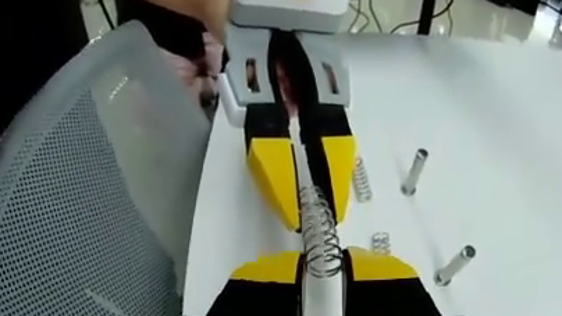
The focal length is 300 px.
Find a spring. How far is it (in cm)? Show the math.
Pixel: (319, 224)
Edge pixels: (302, 234), (335, 229)
Span in pixels = sqrt((335 - 302)^2 + (234 - 229)^2) = 33 px
True span: about 1.6 cm
Depth = focal length * true span / span in pixels = 300 * 1.6 / 33 = 14.5 cm
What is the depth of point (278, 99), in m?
0.173
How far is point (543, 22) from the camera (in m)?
3.623
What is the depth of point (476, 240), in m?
0.249
